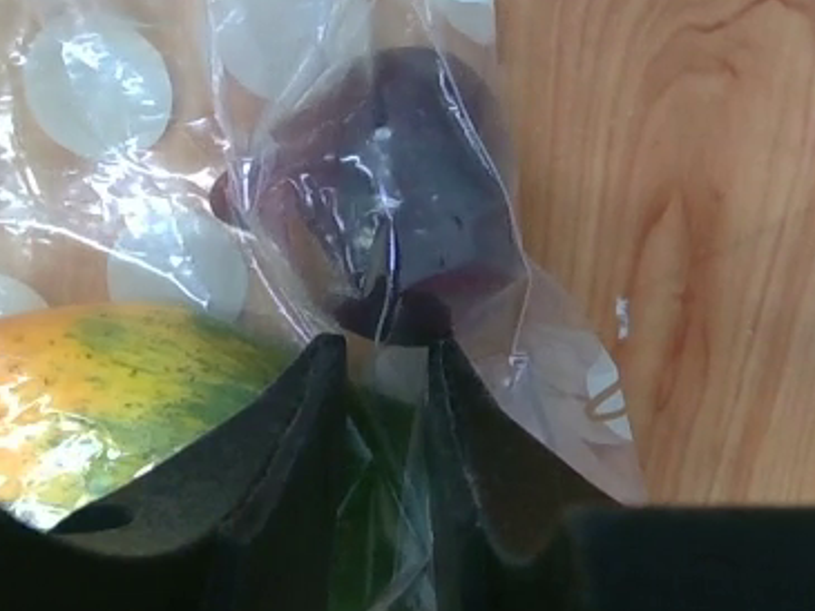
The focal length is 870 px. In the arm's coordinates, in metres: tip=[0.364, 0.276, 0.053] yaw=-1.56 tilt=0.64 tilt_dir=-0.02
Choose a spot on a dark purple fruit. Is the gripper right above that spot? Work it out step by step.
Dark purple fruit: pixel (376, 186)
Spot straight below the gripper: (384, 360)
Error right in the image: about -0.002 m
Error up in the image: about 0.031 m
Image right, in the arm's axes = (cos(yaw), sin(yaw)) = (cos(-1.56), sin(-1.56)) = (0.011, -1.000)
Image up, in the arm's axes = (-sin(yaw), cos(yaw)) = (1.000, 0.011)
Move = error right * image right + error up * image up = -0.002 * (0.011, -1.000) + 0.031 * (1.000, 0.011) = (0.031, 0.002) m
New position = tip + move = (0.364, 0.276) + (0.031, 0.002) = (0.395, 0.278) m
Distance to move = sqrt(0.031^2 + 0.002^2) = 0.031 m
Lined up (within 0.02 m)? 0.031 >= 0.02, so no
